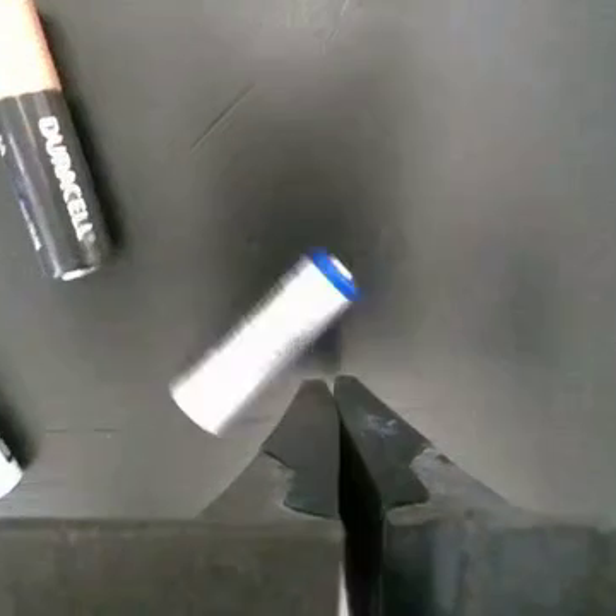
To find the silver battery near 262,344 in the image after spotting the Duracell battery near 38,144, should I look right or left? Right.
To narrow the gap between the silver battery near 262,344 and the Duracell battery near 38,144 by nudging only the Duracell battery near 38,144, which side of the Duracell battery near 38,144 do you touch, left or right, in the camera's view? Left.
